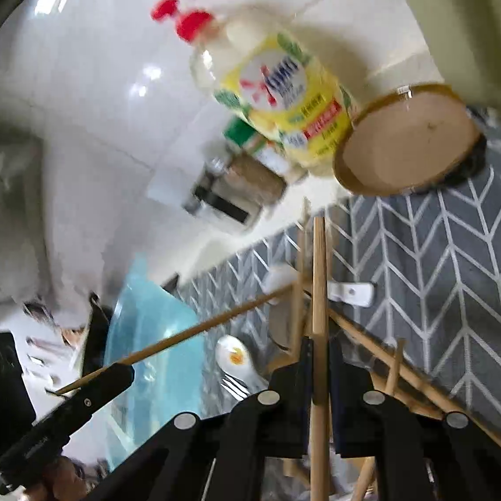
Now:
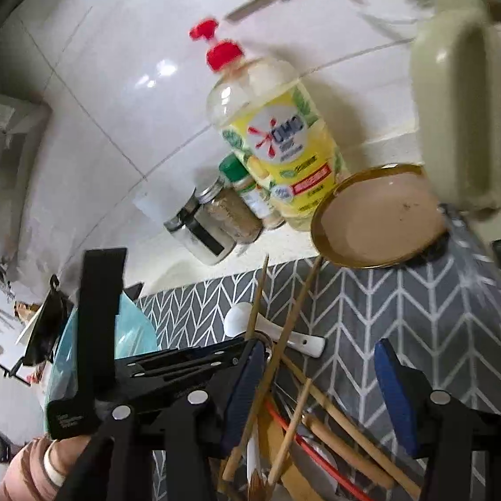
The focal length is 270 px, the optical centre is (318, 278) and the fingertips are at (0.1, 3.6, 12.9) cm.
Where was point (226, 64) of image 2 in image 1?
[197, 31]
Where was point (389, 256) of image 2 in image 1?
[424, 177]
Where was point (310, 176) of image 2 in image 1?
[320, 116]
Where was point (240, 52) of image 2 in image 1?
[210, 17]
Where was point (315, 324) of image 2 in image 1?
[360, 269]
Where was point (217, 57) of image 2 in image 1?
[187, 27]
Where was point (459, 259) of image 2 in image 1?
out of view
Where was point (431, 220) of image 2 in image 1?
[461, 134]
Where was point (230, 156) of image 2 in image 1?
[233, 120]
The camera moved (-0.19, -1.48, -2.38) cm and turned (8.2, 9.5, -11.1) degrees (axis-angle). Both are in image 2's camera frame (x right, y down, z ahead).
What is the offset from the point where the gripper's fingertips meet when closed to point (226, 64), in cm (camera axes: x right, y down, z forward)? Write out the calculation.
Same point in image 1: (197, 31)
Lens distortion: too large to triangulate
Estimated depth ≈ 17.9 cm
Right of the camera ≈ -8.5 cm
Down from the camera ≈ -19.5 cm
From the fingertips = (right, down, depth) - fingertips = (-8.5, -19.5, 17.9) - (0.1, 3.6, 12.9) = (-8.6, -23.1, 5.0) cm
Would closing now pinch that exact spot? no
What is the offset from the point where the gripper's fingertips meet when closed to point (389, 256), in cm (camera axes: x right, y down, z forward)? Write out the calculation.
Same point in image 1: (424, 177)
Lens distortion: too large to triangulate
Estimated depth ≈ 23.5 cm
Right of the camera = (x - centre x) · depth / focal length = (389 - 318) · 23.5 / 270 = 6.2 cm
Down from the camera = (y - centre y) · depth / focal length = (256 - 278) · 23.5 / 270 = -1.9 cm
From the fingertips = (right, down, depth) - fingertips = (6.2, -1.9, 23.5) - (0.1, 3.6, 12.9) = (6.1, -5.5, 10.6) cm
Would closing now pinch that exact spot? no
